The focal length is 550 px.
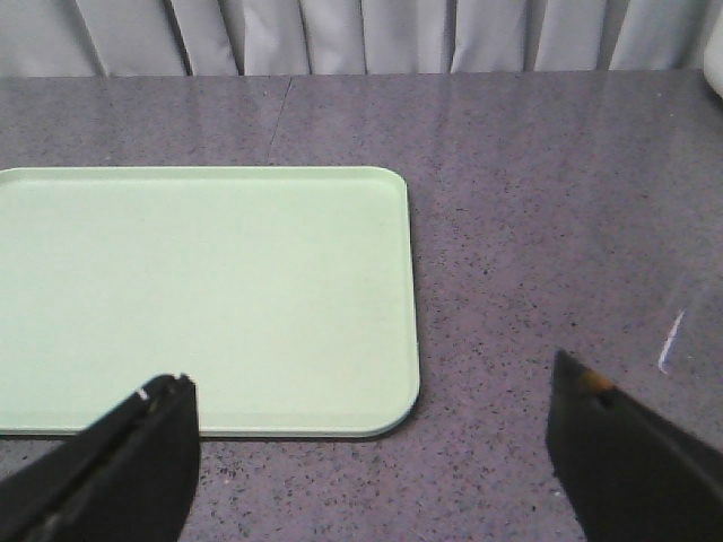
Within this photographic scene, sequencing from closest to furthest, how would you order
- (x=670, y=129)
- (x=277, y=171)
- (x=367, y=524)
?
(x=367, y=524) < (x=277, y=171) < (x=670, y=129)

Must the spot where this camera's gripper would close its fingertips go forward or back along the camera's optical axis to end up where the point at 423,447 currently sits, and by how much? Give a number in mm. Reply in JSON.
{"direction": "forward", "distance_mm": 182}

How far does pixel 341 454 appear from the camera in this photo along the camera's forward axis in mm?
297

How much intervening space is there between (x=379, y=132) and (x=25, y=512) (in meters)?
0.530

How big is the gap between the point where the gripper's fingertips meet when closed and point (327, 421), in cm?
20.2

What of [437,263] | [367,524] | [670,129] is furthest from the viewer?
[670,129]

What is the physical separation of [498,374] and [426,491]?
0.287 ft

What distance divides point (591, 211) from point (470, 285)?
5.49 inches

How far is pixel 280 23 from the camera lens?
0.653 metres

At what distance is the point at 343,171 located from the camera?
49.2 cm

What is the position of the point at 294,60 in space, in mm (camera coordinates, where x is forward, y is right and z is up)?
(681, -77, 241)

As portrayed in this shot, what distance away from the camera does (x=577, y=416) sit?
0.100 meters

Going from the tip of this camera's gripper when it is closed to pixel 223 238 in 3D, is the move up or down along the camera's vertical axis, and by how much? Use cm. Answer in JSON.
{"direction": "up", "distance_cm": 4.7}

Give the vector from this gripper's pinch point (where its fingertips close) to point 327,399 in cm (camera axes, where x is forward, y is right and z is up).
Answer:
(20.4, -2.1, -4.9)

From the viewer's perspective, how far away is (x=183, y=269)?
40.5 cm

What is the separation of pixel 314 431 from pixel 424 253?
17.2 cm

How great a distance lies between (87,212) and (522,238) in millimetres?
351

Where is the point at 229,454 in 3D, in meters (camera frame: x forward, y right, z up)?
(0.298, -0.068, -0.105)

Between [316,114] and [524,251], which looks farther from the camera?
[316,114]

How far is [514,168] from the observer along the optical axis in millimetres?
509

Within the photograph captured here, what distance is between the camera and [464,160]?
0.523 m

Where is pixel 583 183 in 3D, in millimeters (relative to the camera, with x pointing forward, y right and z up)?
(488, 197, 65)

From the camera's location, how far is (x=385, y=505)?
276 mm

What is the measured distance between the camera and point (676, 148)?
52.9 centimetres

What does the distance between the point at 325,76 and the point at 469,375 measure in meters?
0.465

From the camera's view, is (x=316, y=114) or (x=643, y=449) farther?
(x=316, y=114)
